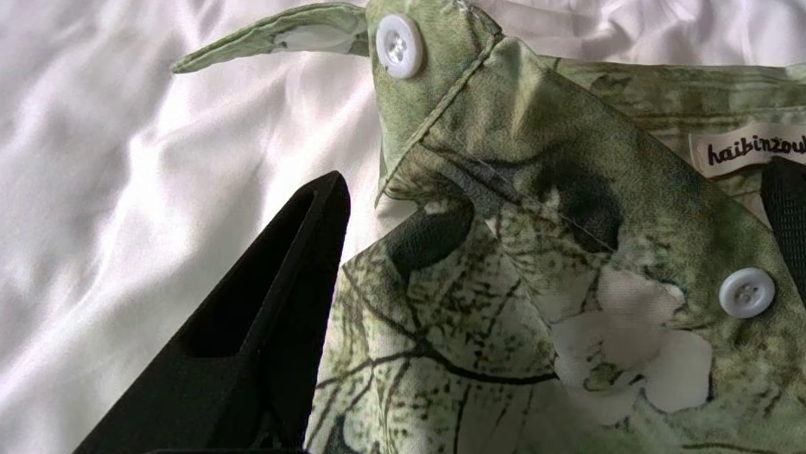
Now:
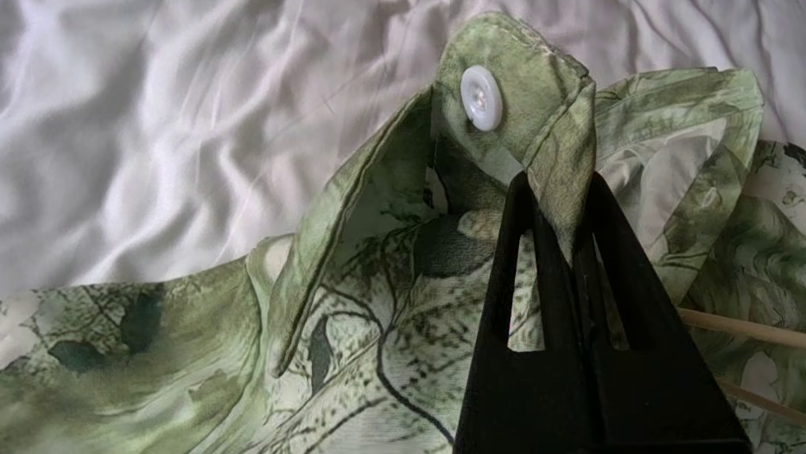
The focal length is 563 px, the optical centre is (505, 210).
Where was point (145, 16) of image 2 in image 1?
[261, 132]
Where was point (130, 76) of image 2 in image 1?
[236, 220]
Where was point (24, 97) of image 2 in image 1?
[110, 274]
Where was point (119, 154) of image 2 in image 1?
hidden
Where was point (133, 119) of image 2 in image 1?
hidden
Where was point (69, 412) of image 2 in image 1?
out of view
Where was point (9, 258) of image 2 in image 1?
out of view
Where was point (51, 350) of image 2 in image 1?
out of view
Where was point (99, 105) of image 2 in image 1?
[192, 272]
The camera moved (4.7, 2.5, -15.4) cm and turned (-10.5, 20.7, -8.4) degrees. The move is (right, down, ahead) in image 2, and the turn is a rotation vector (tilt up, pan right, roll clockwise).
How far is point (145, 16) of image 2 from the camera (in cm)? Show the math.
Match in image 1: (261, 132)
Lens distortion: small
Without the rotation = (261, 132) rotated by (10.5, -20.7, 8.4) degrees = (-38, -83)
Disparity in x = -38 - 145 = -183 px
Pixels from centre = -38 - 505 = -543 px
Depth = (focal length * move right - pixels from centre * move ahead) / disparity = (563 * 4.7 - (-543) * (-15.4)) / (-183) = (2646.1 - 8362.2) / (-183) = -5716.1 / (-183) = 31.2 cm
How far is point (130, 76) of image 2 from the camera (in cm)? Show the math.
Match in image 1: (236, 220)
Lens distortion: small
Without the rotation = (236, 220) rotated by (10.5, -20.7, 8.4) degrees = (-83, 30)
Disparity in x = -83 - 130 = -213 px
Pixels from centre = -83 - 505 = -588 px
Depth = (focal length * move right - pixels from centre * move ahead) / disparity = (563 * 4.7 - (-588) * (-15.4)) / (-213) = (2646.1 - 9055.2) / (-213) = -6409.1 / (-213) = 30.1 cm
